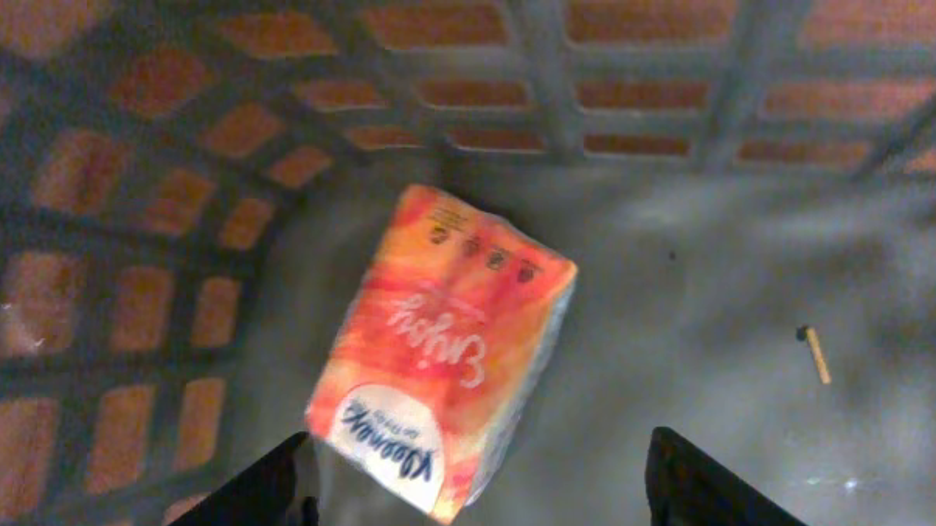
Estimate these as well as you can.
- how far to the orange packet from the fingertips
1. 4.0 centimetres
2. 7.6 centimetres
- 1. 4.0 centimetres
